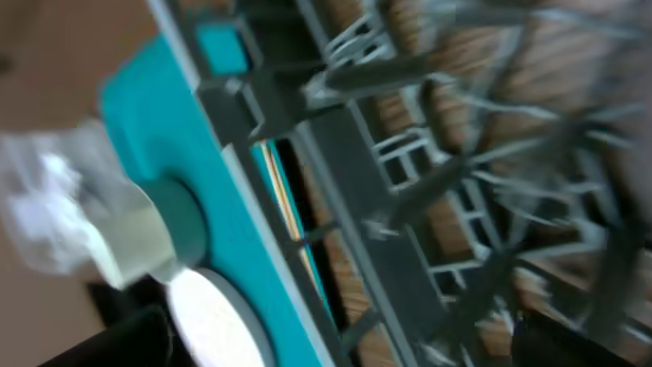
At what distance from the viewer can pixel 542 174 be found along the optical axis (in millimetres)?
172

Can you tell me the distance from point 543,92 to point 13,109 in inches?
42.47

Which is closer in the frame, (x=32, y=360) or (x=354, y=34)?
(x=354, y=34)

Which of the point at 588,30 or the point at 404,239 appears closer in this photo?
the point at 588,30

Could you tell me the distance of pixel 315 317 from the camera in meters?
0.179

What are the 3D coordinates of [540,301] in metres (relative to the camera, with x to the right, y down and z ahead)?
(0.114, 0.062, 0.198)

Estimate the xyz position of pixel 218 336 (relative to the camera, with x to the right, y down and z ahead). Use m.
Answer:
(-0.128, 0.184, 0.461)

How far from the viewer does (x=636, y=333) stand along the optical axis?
170 millimetres

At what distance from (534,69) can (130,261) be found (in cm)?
38.4

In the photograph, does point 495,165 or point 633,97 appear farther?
point 495,165

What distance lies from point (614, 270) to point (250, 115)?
158 millimetres

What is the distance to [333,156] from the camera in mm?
198

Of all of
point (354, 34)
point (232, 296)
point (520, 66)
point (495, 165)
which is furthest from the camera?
point (232, 296)

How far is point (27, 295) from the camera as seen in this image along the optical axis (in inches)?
35.13

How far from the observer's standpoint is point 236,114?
0.162 metres

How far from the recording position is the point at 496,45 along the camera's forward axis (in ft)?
0.576

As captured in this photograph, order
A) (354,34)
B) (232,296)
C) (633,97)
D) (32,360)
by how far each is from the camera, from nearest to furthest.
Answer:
1. (633,97)
2. (354,34)
3. (232,296)
4. (32,360)

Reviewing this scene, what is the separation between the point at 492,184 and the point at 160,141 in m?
0.366

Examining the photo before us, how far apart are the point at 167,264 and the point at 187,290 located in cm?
4.9

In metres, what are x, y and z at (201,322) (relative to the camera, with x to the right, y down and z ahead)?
(-0.153, 0.172, 0.478)

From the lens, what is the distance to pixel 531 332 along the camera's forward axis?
8.4cm

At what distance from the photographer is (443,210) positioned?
22.3 centimetres

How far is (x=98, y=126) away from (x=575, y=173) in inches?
22.07
